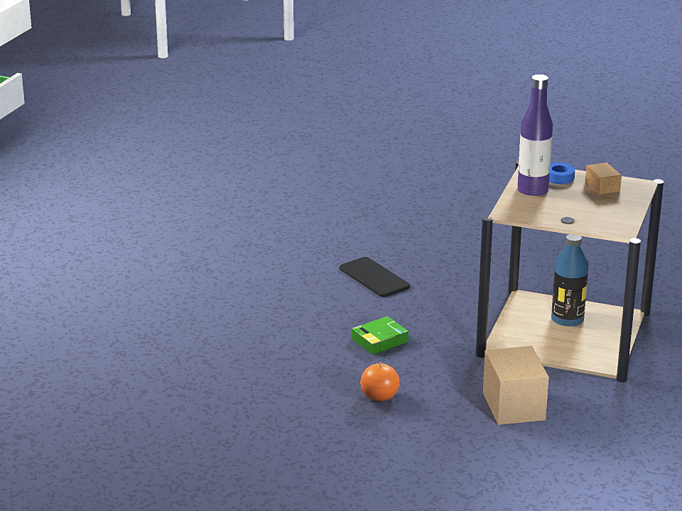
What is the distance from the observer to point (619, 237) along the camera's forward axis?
117.43 inches

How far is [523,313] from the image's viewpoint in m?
3.319

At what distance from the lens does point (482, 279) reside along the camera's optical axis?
3.100 m

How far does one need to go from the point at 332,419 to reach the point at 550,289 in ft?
2.205

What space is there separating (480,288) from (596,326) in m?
0.304

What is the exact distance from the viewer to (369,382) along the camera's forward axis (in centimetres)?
300.7

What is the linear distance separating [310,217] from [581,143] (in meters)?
0.793

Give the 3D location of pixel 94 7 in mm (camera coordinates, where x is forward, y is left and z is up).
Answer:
(4982, 752, 756)

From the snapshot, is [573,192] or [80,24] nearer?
[573,192]

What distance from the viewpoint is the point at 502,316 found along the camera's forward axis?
10.856 feet

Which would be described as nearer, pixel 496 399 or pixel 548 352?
pixel 496 399

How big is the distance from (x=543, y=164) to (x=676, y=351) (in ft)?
1.516

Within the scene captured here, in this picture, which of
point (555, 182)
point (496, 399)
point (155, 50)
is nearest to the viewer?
point (496, 399)

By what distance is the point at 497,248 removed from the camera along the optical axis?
3.585 meters

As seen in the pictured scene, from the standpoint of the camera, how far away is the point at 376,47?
468.6 centimetres

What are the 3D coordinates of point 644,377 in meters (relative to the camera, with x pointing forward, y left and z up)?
(3.119, -0.579, -0.232)

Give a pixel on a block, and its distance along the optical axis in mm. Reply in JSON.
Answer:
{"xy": [603, 178], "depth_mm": 3125}

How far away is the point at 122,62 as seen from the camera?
4577mm
